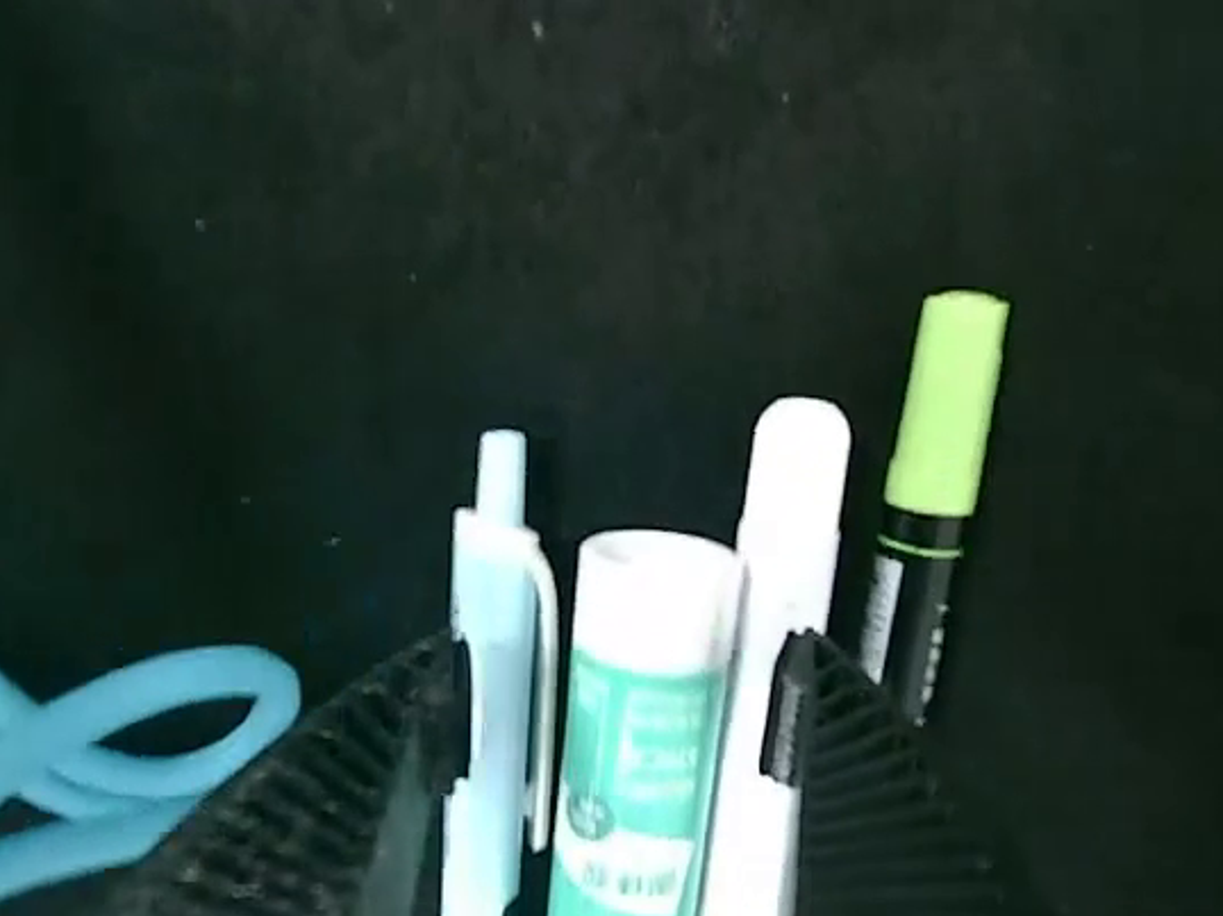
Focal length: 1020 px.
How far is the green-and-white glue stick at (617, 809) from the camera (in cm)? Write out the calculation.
Physical size ≈ 1.9 cm
Edge pixels: (561, 804), (710, 819)
Apparent size = √((710 - 561)² + (819 - 804)²) = 150 px
Depth = focal length · physical size / apparent size = 1020 · 1.9 / 150 = 12.9 cm
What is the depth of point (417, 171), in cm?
13.0
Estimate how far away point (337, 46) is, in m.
0.127
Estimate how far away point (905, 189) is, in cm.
12.9
